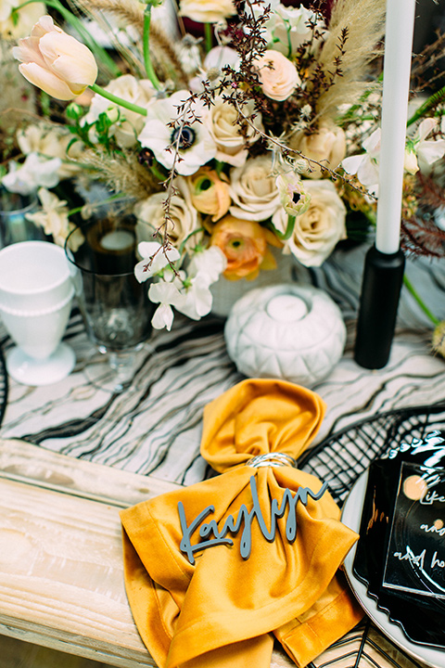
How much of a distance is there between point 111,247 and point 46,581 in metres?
0.37

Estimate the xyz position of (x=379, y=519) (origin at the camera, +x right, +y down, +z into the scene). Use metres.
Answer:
(0.14, 0.16, 0.49)

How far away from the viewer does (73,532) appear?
1.77 feet

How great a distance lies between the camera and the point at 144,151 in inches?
24.9

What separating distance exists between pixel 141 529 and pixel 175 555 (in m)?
0.04

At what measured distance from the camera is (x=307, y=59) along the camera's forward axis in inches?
22.9

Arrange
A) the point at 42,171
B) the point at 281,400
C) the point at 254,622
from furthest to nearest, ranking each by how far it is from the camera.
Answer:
the point at 42,171 → the point at 281,400 → the point at 254,622

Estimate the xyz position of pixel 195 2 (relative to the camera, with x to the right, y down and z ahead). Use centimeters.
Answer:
(-3, -35, 60)

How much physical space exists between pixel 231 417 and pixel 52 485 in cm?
20

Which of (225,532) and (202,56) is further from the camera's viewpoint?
(202,56)

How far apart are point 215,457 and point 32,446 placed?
0.21m

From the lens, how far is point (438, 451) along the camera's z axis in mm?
536

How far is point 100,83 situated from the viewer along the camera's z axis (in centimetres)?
75

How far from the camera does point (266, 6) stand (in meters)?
0.56

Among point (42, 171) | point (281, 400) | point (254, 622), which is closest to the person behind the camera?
point (254, 622)

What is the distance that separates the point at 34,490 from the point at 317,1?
55cm

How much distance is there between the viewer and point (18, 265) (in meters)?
0.67

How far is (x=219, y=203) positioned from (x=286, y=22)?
19cm

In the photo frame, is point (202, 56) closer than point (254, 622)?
No

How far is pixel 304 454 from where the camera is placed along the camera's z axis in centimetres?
60

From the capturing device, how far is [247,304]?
0.67m

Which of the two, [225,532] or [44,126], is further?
[44,126]

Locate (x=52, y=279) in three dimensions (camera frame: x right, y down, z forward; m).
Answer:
(-0.20, -0.06, 0.67)
